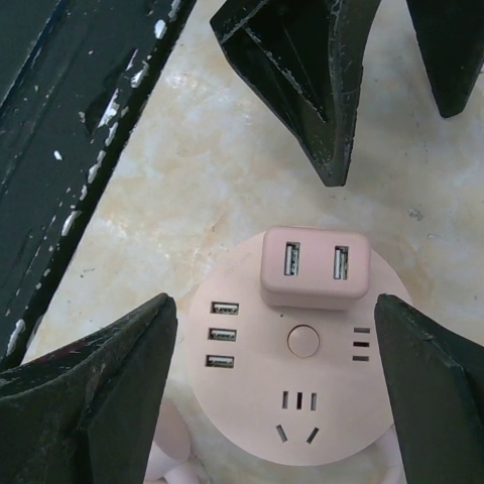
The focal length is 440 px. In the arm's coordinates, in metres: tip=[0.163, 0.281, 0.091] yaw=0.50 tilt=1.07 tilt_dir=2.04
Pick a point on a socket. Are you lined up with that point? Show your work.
Socket: pixel (296, 403)
Where the gripper would land if it went straight down: (275, 309)
Gap right in the picture ≈ 0.011 m
Gap up in the picture ≈ -0.040 m
Picture right, in the arm's axes = (cos(yaw), sin(yaw)) = (cos(0.50), sin(0.50)) = (0.878, 0.479)
Picture up, in the arm's axes = (-sin(yaw), cos(yaw)) = (-0.479, 0.878)
Move = gap right × picture right + gap up × picture up = 0.011 × (0.878, 0.479) + (-0.040) × (-0.479, 0.878) = (0.029, -0.030) m
Target = tip + move = (0.163, 0.281) + (0.029, -0.030) = (0.192, 0.251) m
Length of the move = √(0.029² + (-0.030)²) = 0.042 m
Lined up (within 0.02 m)? 0.042 ≥ 0.02, so no
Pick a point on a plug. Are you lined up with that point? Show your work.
Plug: pixel (315, 264)
Where the gripper would land if it went straight down: (275, 309)
Gap right in the picture ≈ 0.014 m
Gap up in the picture ≈ 0.015 m
Picture right, in the arm's axes = (cos(yaw), sin(yaw)) = (cos(0.50), sin(0.50)) = (0.878, 0.479)
Picture up, in the arm's axes = (-sin(yaw), cos(yaw)) = (-0.479, 0.878)
Move = gap right × picture right + gap up × picture up = 0.014 × (0.878, 0.479) + 0.015 × (-0.479, 0.878) = (0.005, 0.020) m
Target = tip + move = (0.163, 0.281) + (0.005, 0.020) = (0.168, 0.301) m
Length of the move = √(0.005² + 0.020²) = 0.021 m
Lined up (within 0.02 m)? 0.021 ≥ 0.02, so no
